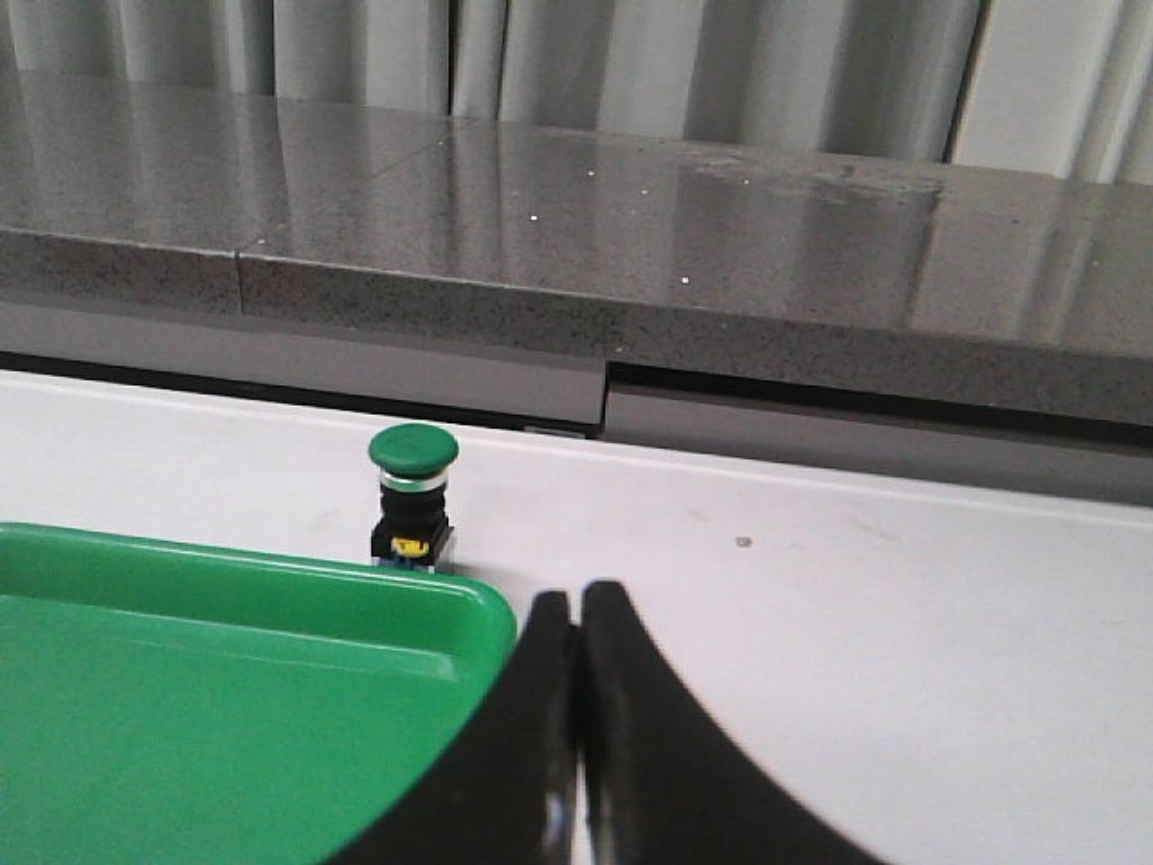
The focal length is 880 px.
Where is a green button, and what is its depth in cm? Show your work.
Position in the image: (409, 449)
Endpoints: (370, 450), (458, 450)
Apparent span = 458 - 370 = 88 px
Real span ≈ 3.7 cm
Distance from the camera = focal length * real span / apparent span = 880 * 3.7 / 88 = 37.0 cm
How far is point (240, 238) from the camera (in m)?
0.547
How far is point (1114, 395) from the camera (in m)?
0.496
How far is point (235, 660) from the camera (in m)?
0.361
